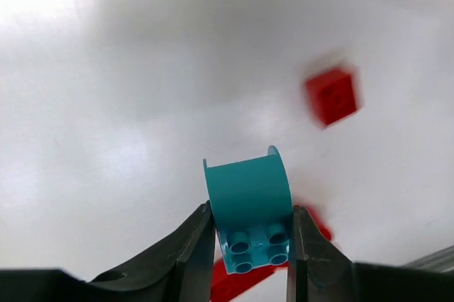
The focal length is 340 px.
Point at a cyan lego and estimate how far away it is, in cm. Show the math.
Position in the image: (249, 192)
Edges: (214, 218), (291, 202)
Size in pixels = √((291 − 214)² + (218 − 202)²) = 79 px
Physical size ≈ 3.0 cm
Distance = focal length × physical size / size in pixels = 340 × 3.0 / 79 = 12.9 cm
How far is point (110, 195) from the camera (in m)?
0.24
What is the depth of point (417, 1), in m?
0.24
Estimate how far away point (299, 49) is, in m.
0.23
